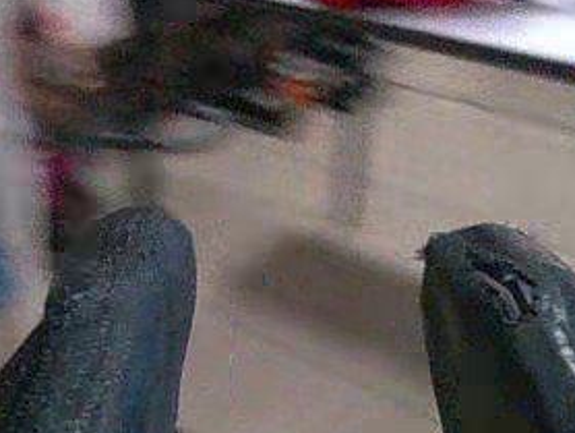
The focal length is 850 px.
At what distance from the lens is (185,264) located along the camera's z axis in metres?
0.09

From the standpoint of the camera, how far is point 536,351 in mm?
75

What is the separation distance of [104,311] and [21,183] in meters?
0.84

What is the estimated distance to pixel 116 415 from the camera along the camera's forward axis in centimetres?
6.2

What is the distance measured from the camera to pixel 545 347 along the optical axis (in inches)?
2.95

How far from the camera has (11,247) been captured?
2.949 feet

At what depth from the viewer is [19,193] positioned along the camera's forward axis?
0.87 m

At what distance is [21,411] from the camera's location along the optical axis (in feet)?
0.20

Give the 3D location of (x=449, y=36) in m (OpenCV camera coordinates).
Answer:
(0.145, -0.160, 0.759)

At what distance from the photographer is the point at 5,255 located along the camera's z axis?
0.82 meters

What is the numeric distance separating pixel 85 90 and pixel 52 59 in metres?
0.05

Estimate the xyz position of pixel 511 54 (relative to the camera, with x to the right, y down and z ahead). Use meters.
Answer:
(0.193, -0.138, 0.734)

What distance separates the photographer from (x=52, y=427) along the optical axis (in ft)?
0.20

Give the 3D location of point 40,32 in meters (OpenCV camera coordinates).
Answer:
(-0.246, -0.182, 0.818)
